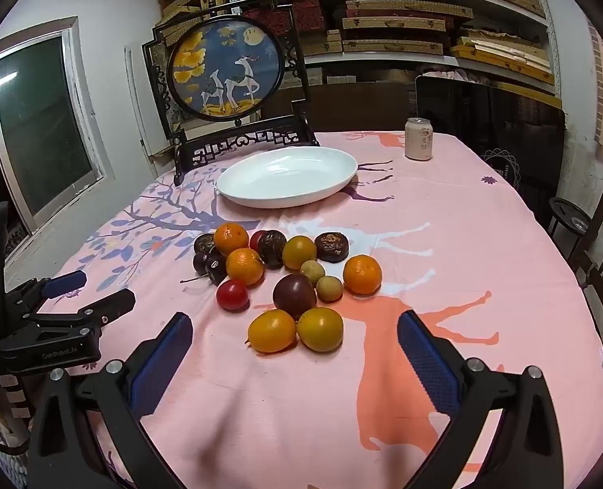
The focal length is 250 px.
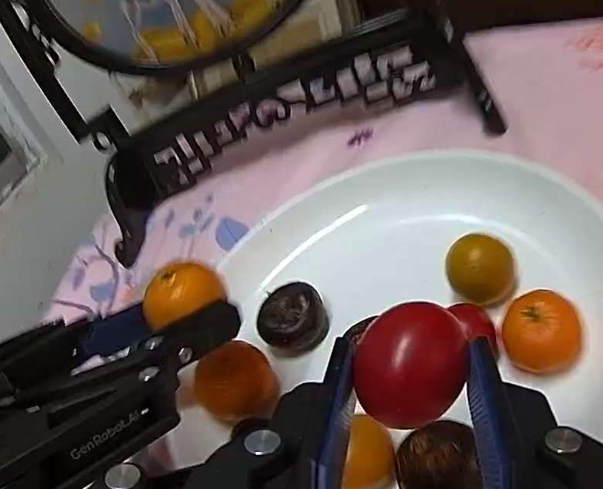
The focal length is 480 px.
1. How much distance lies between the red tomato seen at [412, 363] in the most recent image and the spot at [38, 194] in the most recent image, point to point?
~53.0 in.
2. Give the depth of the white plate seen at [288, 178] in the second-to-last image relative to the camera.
~18.2 in.
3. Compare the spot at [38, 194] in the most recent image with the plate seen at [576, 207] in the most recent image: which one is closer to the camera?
The plate seen at [576, 207] in the most recent image.
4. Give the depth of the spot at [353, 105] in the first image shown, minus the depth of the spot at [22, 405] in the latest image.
39.0 in.
